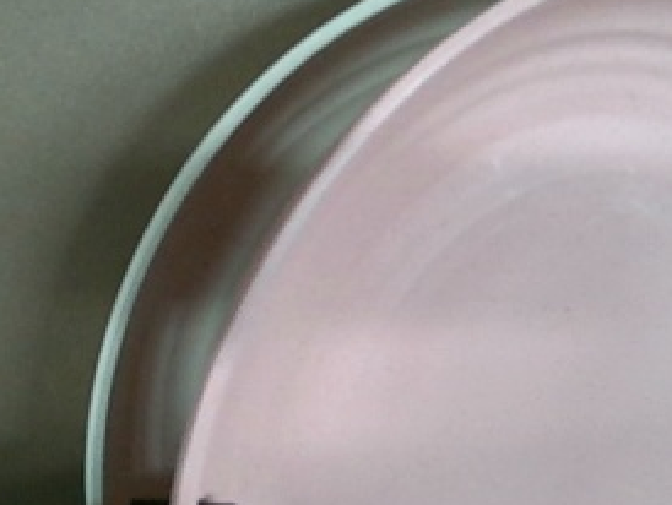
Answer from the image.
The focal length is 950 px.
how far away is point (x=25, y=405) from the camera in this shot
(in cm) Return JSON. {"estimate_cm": 18.8}
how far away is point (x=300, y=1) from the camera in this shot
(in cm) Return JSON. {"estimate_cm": 19.4}
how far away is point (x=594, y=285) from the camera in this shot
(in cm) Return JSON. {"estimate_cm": 20.6}
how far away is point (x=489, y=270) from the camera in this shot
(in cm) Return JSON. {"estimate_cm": 19.5}
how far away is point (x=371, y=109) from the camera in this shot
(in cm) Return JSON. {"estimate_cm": 15.0}
